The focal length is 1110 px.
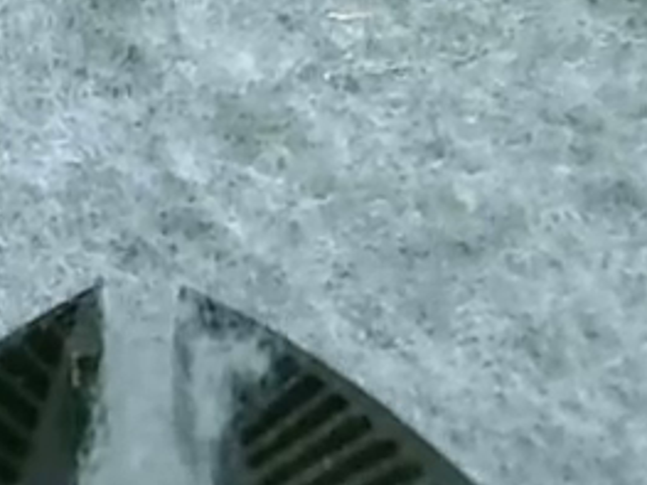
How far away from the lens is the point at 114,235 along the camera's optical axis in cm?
14.4

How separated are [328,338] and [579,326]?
1.20 inches

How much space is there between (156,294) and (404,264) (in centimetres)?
3.2

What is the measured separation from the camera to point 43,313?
0.425ft

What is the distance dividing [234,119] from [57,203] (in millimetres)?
26

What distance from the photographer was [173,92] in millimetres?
145

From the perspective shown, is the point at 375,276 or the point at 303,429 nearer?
the point at 303,429

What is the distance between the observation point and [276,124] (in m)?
0.145

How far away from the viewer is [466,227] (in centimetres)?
14.4

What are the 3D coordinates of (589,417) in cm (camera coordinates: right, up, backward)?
(3.2, -2.1, -14.3)

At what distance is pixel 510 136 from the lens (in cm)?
14.5

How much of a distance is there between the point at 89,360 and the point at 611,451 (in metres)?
0.064

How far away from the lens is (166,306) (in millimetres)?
143

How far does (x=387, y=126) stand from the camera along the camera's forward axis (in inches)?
5.71

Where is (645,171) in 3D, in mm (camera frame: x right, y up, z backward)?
(40, 9, -145)

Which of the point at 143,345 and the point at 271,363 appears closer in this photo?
the point at 271,363

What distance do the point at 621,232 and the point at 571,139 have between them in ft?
0.042

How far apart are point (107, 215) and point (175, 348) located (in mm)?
20

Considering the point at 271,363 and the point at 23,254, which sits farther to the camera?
the point at 23,254

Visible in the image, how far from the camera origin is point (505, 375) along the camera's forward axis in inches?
5.65

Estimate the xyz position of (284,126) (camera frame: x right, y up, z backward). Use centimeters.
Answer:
(-0.5, 1.5, -14.5)
